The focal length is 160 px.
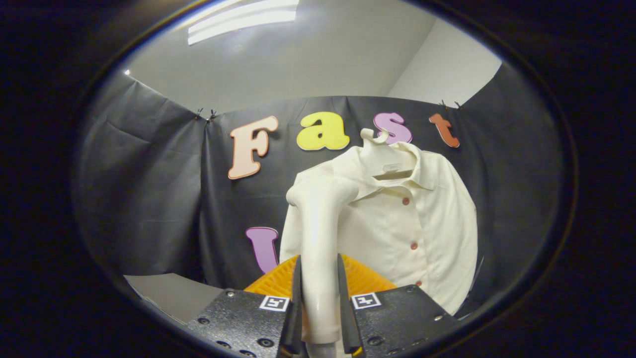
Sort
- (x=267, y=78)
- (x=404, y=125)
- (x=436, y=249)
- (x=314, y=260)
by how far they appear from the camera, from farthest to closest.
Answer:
(x=267, y=78) > (x=404, y=125) > (x=436, y=249) > (x=314, y=260)

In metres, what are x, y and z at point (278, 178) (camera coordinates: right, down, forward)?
(-0.174, -0.034, 0.645)

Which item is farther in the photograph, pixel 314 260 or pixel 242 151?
pixel 242 151

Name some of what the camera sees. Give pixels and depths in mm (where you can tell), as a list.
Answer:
- white hanger [380,149]
- desk [169,293]
- shirt [413,228]: 251 mm
- garment steamer [318,238]

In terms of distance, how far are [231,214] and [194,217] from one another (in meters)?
0.18

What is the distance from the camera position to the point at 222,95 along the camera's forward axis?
1345 mm

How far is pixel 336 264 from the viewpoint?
0.12 m

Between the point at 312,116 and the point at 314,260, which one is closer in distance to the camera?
the point at 314,260

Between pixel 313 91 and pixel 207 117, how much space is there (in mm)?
1605

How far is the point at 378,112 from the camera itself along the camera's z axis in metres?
0.77

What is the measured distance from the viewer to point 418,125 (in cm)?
74.1

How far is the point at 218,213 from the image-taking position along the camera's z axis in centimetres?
61.1

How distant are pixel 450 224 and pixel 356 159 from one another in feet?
0.85

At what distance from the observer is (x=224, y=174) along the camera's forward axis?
25.87 inches

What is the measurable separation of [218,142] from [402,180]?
856 millimetres

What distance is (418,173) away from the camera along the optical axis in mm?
282

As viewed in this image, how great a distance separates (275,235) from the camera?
58.7cm

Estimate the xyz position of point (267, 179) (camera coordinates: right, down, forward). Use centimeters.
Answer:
(-22.6, -3.0, 64.5)
